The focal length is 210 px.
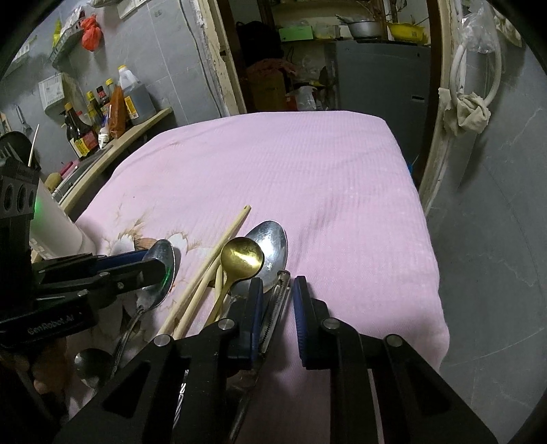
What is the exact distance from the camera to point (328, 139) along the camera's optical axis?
0.749 ft

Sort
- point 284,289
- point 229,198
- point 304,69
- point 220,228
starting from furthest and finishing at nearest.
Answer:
point 304,69 > point 229,198 > point 220,228 > point 284,289

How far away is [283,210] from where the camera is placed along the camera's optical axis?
16.8 cm

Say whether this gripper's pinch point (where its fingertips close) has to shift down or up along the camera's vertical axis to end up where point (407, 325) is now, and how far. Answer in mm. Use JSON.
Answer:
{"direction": "down", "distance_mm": 19}

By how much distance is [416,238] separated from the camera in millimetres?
131

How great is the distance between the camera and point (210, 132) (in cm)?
29.2

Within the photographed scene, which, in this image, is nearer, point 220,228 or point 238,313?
point 238,313

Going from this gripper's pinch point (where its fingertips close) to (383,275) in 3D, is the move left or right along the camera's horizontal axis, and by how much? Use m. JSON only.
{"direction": "right", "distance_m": 0.068}

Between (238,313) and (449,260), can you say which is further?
(449,260)

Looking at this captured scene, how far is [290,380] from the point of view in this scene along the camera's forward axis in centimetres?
9.0

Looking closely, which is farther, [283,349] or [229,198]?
[229,198]

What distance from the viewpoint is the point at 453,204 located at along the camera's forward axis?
60.5 cm

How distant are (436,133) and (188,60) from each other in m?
0.848

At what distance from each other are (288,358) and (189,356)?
0.058 m

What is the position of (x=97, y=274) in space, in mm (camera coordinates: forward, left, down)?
(93, 110, 28)

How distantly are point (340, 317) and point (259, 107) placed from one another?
1.499 m

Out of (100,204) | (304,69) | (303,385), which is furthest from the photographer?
(304,69)

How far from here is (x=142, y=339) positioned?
4.34 inches

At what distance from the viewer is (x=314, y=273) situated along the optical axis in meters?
0.130

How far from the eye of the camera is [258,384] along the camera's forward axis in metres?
0.091

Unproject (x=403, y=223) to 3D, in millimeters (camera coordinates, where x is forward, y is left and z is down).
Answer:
(141, -99, -5)

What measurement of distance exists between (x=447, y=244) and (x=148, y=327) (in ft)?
3.156

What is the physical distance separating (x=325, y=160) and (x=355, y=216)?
7.9cm

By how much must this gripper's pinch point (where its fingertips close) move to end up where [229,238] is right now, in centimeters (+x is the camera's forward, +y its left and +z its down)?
(3.2, 3.6, -3.0)

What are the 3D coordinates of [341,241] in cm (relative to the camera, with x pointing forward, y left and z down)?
(14.1, -4.6, 0.8)

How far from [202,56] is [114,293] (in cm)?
68.5

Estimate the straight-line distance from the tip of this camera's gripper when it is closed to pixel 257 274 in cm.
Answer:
1.5
